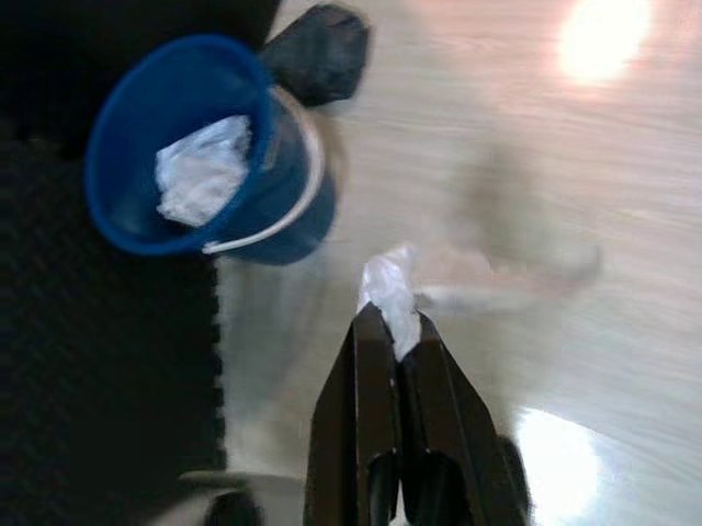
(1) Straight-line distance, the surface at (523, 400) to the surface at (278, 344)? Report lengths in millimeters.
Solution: I get 429 mm.
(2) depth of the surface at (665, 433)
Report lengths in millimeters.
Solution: Maybe 569 mm.
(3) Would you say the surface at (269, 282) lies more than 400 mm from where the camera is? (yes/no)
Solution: Yes.
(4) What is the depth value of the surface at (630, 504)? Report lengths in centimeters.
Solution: Depth: 56.4 cm.
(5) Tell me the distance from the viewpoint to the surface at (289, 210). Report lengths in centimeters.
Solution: Estimated at 66.9 cm.
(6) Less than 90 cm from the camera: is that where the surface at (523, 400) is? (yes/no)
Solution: Yes.
